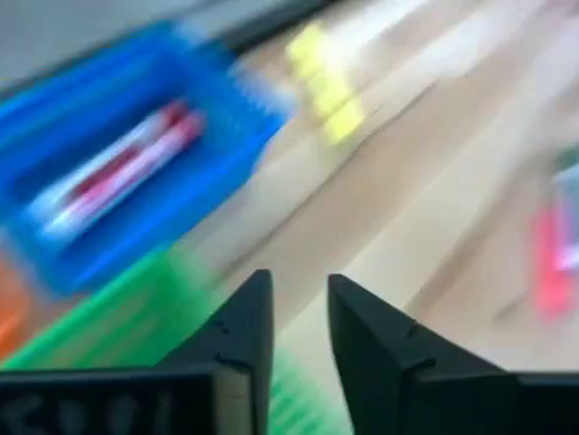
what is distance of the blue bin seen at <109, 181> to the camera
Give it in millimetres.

230 mm

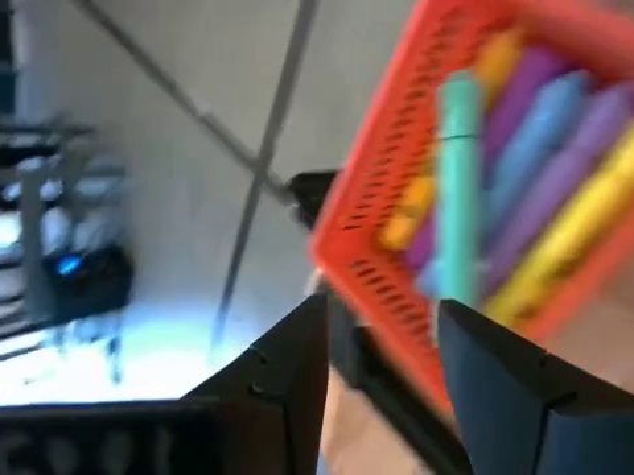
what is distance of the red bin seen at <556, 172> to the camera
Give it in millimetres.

172 mm

